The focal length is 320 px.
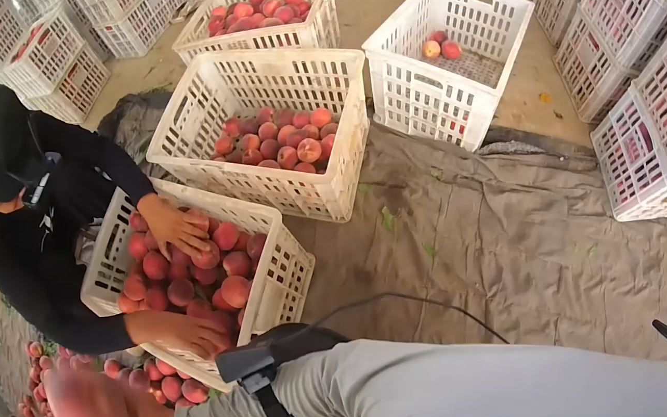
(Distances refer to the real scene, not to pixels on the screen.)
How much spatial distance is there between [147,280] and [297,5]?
3.190 ft

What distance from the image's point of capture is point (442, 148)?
0.85 meters

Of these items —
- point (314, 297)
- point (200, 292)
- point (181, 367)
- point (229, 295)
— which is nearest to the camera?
point (181, 367)

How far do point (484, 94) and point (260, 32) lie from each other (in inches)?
25.31

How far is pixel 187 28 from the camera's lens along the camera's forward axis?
2.977 feet

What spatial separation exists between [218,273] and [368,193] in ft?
1.50

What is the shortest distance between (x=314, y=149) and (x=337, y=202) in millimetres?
165

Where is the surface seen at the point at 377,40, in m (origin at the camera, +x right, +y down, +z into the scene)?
(0.096, -0.425, 0.724)

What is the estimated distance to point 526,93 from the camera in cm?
93.7

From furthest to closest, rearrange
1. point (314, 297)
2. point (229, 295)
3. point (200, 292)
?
point (314, 297) → point (200, 292) → point (229, 295)

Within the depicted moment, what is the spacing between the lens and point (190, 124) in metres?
0.83

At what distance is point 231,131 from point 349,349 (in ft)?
2.86

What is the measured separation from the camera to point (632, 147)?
1.982 feet

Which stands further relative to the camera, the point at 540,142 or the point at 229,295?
the point at 540,142

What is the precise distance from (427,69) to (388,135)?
0.28 meters

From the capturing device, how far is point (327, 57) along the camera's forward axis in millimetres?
714

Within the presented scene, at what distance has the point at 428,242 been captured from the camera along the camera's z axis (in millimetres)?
810

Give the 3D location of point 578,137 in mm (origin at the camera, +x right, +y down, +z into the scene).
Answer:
(840, -256, 850)

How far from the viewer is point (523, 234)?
30.23 inches

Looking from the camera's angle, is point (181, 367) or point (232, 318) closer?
point (181, 367)

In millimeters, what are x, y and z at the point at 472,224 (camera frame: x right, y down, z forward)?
(375, 45, 810)

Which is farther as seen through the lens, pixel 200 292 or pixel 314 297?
pixel 314 297

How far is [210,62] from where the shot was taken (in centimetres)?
79.7
